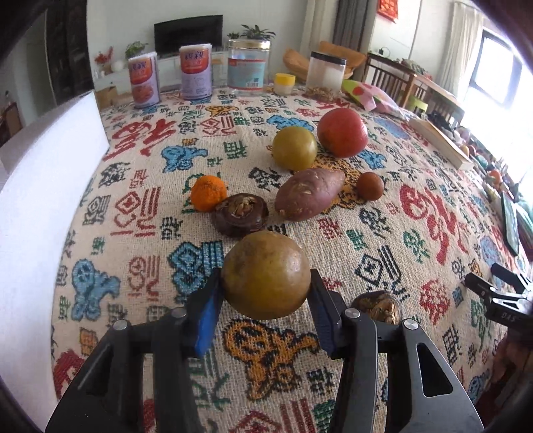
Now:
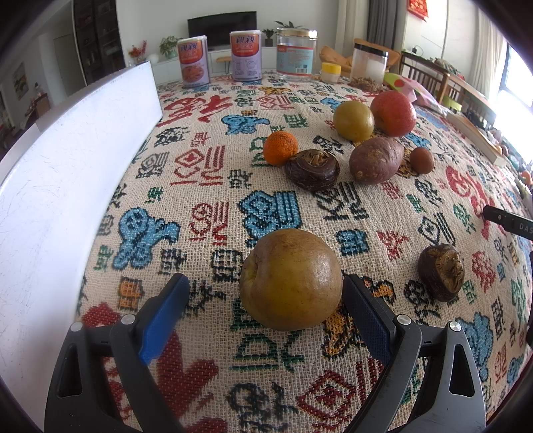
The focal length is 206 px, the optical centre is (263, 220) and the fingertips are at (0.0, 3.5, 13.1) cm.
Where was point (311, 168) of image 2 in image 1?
[234, 220]
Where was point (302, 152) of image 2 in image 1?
[228, 199]
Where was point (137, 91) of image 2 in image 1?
[79, 128]
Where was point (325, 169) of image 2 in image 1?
[249, 218]
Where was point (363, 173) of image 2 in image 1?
[285, 211]
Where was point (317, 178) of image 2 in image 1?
[241, 230]
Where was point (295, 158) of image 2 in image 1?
[220, 207]
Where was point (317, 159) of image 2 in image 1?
[241, 209]
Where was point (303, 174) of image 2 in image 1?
[225, 226]
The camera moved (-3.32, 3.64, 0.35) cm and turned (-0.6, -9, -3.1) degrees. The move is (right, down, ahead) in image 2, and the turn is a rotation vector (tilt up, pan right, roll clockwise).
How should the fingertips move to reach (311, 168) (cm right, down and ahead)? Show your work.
In image 1: (234, 220)
Lens distortion: small
Without the rotation = (234, 220) rotated by (0.6, 9, 3.1) degrees = (267, 217)
Shift in y = 217 − 168 = 49 px
Pixels from centre = 217 − 220 = -3 px
Depth = (focal length × move down − pixels from centre × move ahead) ÷ shift = (206 × 3.64 − (-3) × 0.35) ÷ 49 = (749.84 − (-1.05)) ÷ 49 = 750.89 ÷ 49 = 15.3 cm
Right of the camera ≈ 3.7 cm
Down from the camera ≈ -4.0 cm
Offset = (right, down, depth) − fingertips = (3.7, -4.0, 15.3) − (0.0, 3.5, 13.1) = (3.7, -7.5, 2.2) cm
Would the fingertips close on that exact spot? no
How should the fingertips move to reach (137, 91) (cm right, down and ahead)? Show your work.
In image 1: (79, 128)
Lens distortion: too large to triangulate
Estimated depth ≈ 18.1 cm
Right of the camera ≈ -15.7 cm
Down from the camera ≈ -16.0 cm
Offset = (right, down, depth) − fingertips = (-15.7, -16.0, 18.1) − (0.0, 3.5, 13.1) = (-15.7, -19.5, 5.0) cm
Would the fingertips close on that exact spot? no
